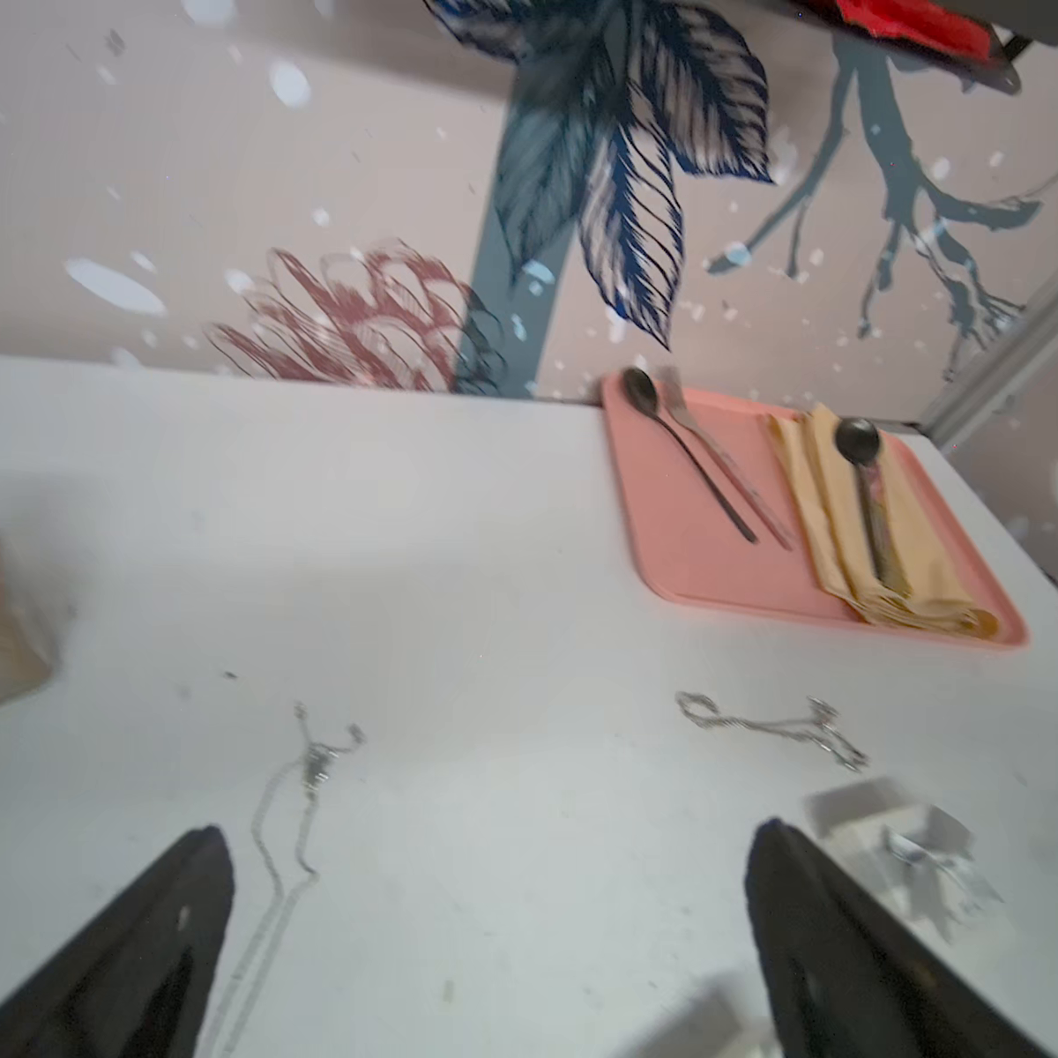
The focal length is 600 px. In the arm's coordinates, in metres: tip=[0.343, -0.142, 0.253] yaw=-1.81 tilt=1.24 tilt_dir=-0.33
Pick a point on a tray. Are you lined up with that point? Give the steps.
Tray: at (699, 563)
Where the gripper would land if it went straight down: (348, 1021)
Offset right in the image ≈ 0.244 m
Offset up in the image ≈ 0.287 m
Image right, in the arm's axes = (cos(yaw), sin(yaw)) = (cos(-1.81), sin(-1.81)) = (-0.237, -0.972)
Image up, in the arm's axes = (-sin(yaw), cos(yaw)) = (0.972, -0.237)
Move = offset right × image right + offset up × image up = 0.244 × (-0.237, -0.972) + 0.287 × (0.972, -0.237) = (0.221, -0.305) m
New position = tip + move = (0.343, -0.142) + (0.221, -0.305) = (0.564, -0.447) m
Length of the move = √(0.221² + (-0.305)²) = 0.377 m
Lined up (within 0.02 m)? 0.377 ≥ 0.02, so no
